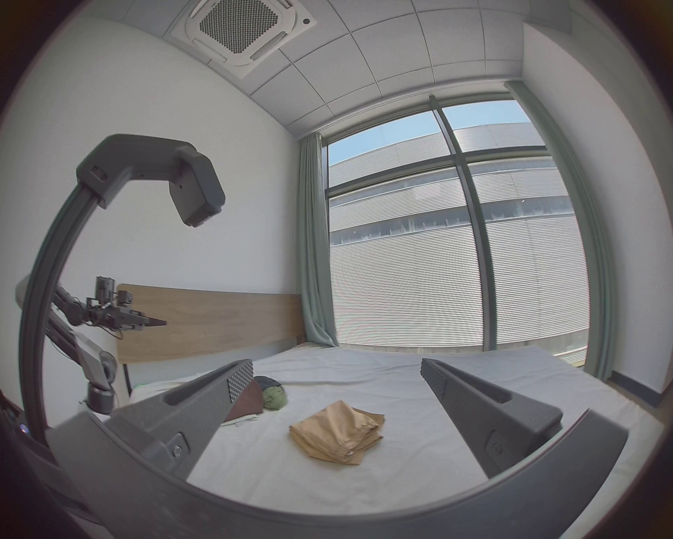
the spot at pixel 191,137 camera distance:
0.92 meters.
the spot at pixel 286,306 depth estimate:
1.59 meters.
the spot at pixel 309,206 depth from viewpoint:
1.85 meters.
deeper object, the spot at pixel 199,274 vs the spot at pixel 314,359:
The spot at pixel 314,359.
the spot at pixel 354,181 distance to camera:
1.84 meters.
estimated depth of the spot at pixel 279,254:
1.65 meters.
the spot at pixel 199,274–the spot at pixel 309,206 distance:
1.25 meters.
